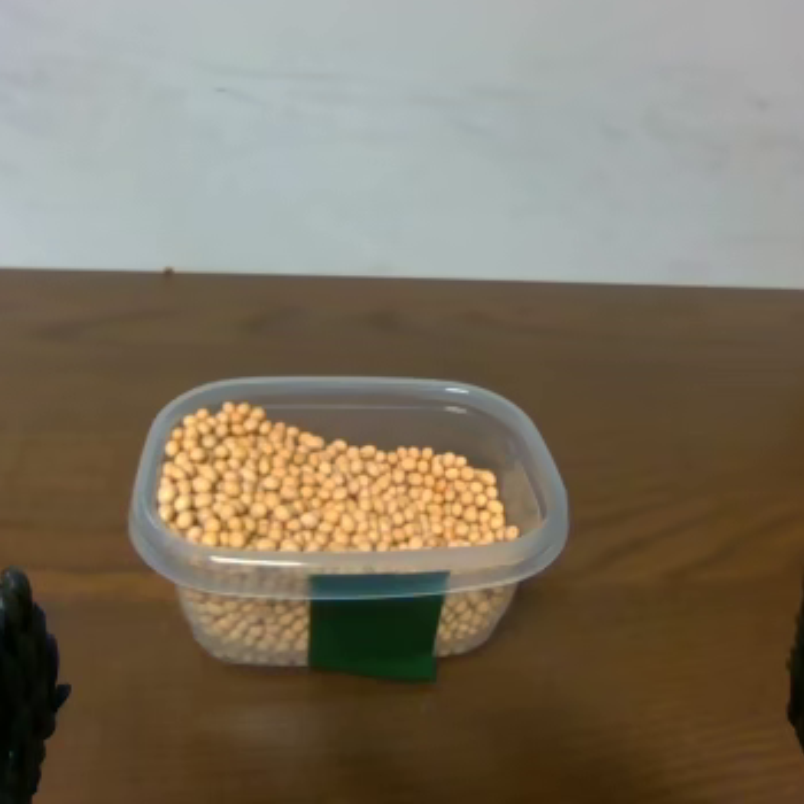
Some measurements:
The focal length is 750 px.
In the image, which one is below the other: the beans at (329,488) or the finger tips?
In the image, the finger tips are below the beans at (329,488).
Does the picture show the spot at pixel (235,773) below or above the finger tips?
The spot at pixel (235,773) appears below the finger tips in the picture.
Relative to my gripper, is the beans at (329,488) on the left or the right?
Left, no doubt.
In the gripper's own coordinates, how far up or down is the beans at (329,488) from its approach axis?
It's 0.090 m down in the gripper's frame.
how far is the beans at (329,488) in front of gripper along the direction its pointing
About 0.184 m.
